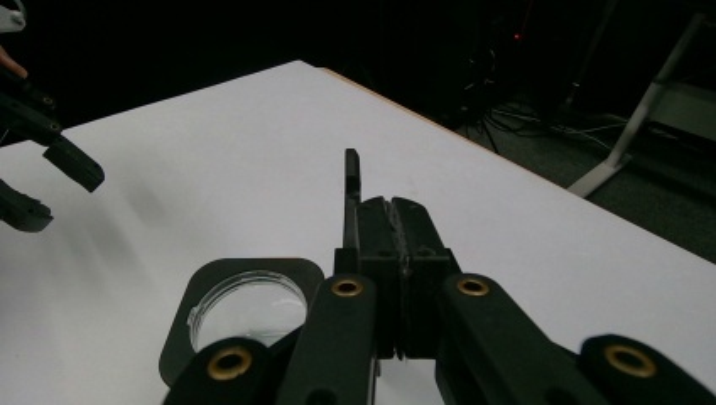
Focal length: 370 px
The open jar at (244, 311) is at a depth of 0.183m.
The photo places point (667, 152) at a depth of 1.603m.
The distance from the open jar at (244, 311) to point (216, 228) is 0.172m.
